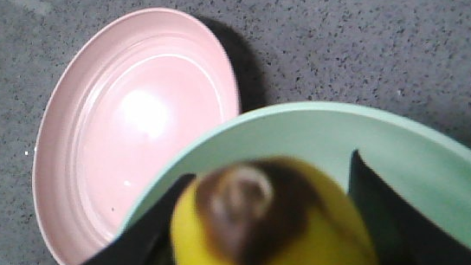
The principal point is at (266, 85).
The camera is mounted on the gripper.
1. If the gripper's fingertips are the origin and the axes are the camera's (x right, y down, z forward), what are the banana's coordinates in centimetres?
(-0.3, -0.6, -4.0)
